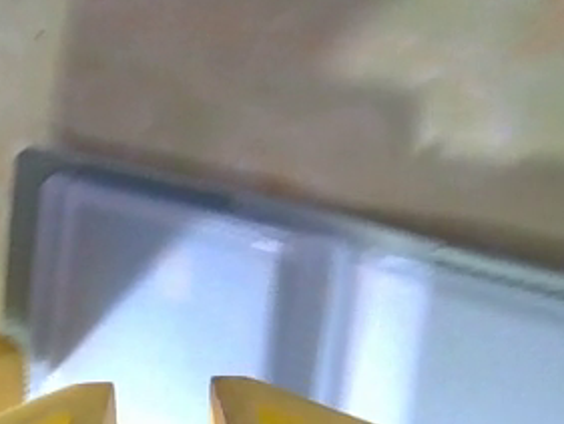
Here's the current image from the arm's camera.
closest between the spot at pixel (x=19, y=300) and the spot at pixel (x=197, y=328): the spot at pixel (x=197, y=328)
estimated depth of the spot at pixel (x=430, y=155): 156 mm
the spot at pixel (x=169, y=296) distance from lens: 170 mm
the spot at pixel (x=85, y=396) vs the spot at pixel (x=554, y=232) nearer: the spot at pixel (x=85, y=396)
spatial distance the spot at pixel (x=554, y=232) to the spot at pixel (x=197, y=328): 72 mm
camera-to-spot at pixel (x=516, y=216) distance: 152 mm
